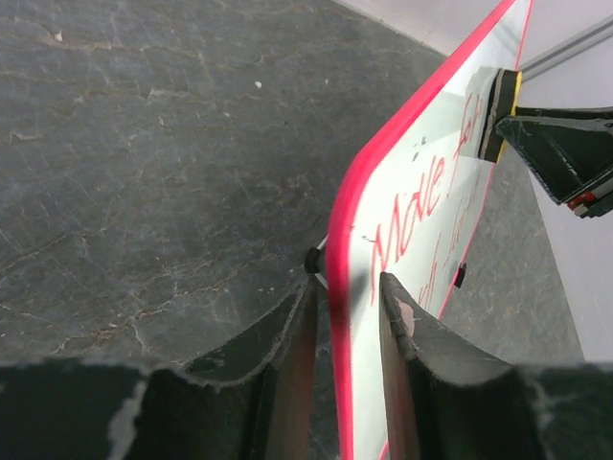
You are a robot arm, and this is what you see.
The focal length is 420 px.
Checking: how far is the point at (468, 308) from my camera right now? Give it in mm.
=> 521 mm from the camera.
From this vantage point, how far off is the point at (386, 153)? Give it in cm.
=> Somewhere near 12.9 cm.
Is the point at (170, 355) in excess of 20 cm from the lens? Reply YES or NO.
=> YES
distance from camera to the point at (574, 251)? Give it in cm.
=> Approximately 76.8 cm.
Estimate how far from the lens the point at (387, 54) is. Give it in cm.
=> The camera is 56.5 cm from the point at (387, 54).
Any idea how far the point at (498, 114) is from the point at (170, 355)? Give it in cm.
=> It comes to 30.1 cm.
